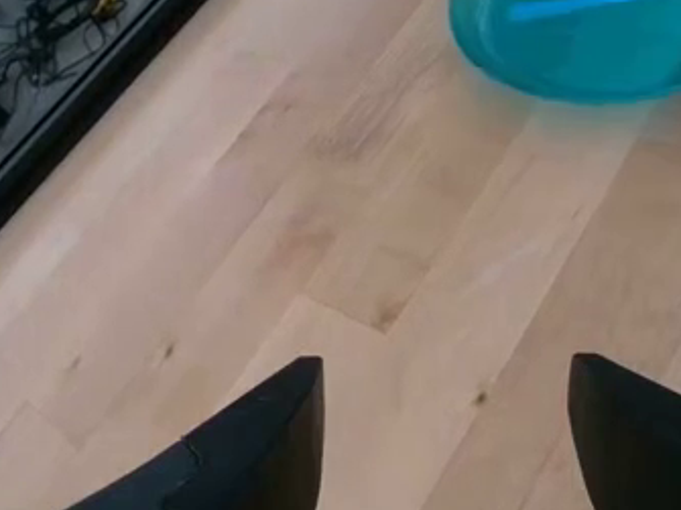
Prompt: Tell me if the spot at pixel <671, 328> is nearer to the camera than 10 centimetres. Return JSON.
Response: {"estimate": false}

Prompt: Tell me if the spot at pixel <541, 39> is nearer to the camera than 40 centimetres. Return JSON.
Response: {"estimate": true}

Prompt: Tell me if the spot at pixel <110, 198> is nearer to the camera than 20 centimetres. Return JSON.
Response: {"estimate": false}

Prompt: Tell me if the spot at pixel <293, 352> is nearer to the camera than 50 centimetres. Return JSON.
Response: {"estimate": true}

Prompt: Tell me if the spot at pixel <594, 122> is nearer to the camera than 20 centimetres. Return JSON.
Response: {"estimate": false}

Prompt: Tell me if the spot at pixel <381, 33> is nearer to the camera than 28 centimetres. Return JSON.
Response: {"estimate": false}

